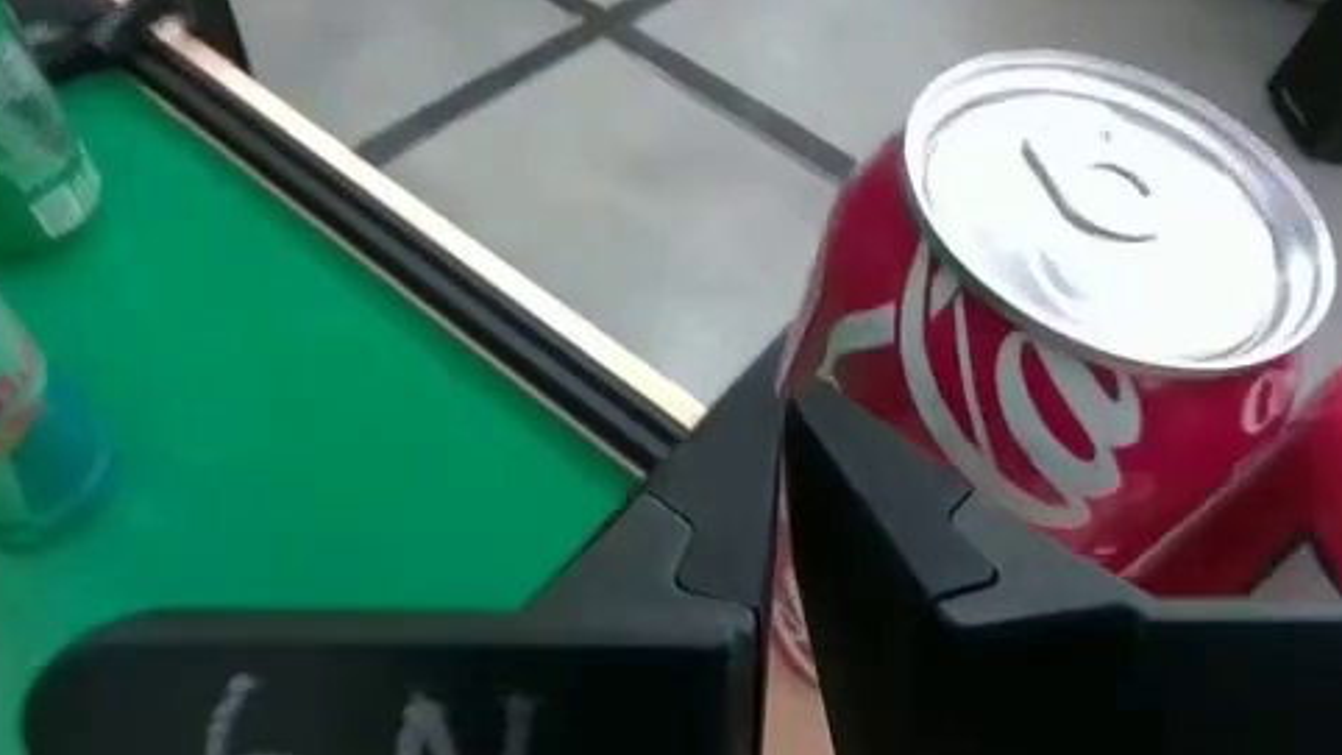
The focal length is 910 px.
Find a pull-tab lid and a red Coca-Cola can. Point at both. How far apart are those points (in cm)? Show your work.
Pull-tab lid: pixel (1115, 207), depth ≈ 10.7 cm
Red Coca-Cola can: pixel (1070, 279), depth ≈ 10.1 cm
Difference across the image ≈ 1.2 cm
Depth difference = 10.7 − 10.1 = 0.6 cm
Distance = √(difference across the image² + depth difference²) = √(1.2² + 0.6²) = 1.3 cm
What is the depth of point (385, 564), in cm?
34.0
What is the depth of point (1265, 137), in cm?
198.6
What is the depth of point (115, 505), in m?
0.341
